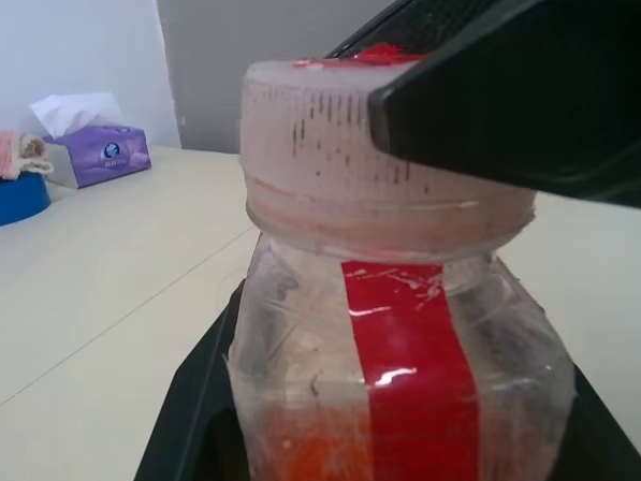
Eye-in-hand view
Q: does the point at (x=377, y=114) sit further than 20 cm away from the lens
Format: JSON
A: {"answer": false}
